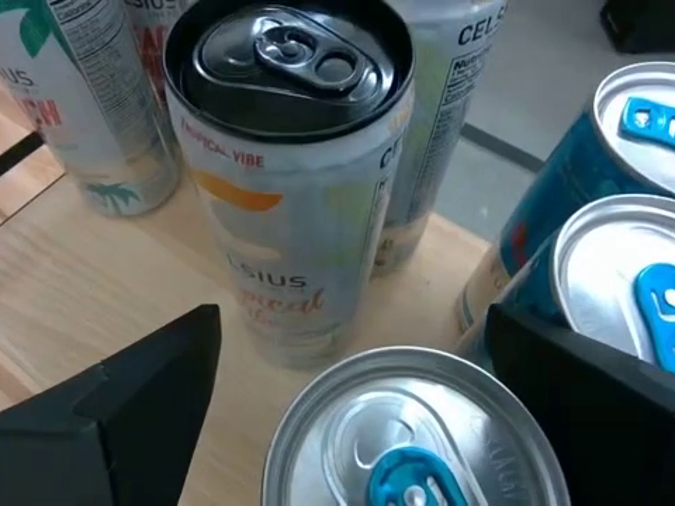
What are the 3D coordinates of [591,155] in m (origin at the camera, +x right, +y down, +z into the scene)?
(0.067, -0.026, 0.123)

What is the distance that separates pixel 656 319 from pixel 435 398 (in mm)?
50

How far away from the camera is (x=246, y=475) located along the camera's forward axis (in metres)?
0.194

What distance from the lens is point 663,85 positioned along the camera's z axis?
13.1 cm

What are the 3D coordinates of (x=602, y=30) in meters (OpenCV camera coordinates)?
(1.119, -0.943, 1.948)

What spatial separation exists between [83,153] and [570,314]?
0.205 meters

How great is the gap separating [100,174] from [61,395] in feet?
0.599

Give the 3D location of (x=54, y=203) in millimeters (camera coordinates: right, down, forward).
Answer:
(-163, -29, 255)

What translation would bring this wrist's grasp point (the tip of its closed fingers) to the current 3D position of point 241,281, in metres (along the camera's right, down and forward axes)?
(-0.037, -0.008, 0.033)

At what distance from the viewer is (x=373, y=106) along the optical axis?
9.2 centimetres

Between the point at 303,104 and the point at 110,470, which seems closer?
the point at 110,470

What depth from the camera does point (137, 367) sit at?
0.072m

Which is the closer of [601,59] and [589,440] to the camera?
[589,440]

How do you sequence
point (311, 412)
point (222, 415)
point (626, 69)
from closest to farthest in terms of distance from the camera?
point (311, 412), point (626, 69), point (222, 415)

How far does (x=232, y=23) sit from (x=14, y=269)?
207mm

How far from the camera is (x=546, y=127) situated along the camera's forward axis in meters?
1.665

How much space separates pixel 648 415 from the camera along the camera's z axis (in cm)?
6.3

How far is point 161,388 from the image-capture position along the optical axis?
7.3 cm

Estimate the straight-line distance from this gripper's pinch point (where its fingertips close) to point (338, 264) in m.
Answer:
0.024

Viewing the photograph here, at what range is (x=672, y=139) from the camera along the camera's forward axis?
119 millimetres

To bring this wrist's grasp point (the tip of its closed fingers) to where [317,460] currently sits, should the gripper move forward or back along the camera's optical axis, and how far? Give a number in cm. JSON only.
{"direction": "back", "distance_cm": 3.1}

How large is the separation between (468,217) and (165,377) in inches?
57.29

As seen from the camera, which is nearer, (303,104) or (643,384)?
(643,384)

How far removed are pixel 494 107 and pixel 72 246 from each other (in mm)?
1714

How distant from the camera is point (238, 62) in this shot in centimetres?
9.6

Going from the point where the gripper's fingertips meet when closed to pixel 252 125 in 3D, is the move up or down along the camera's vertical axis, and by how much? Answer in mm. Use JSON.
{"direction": "up", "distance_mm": 42}

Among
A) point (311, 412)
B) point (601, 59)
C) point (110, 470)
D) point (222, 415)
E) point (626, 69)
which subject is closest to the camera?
point (110, 470)
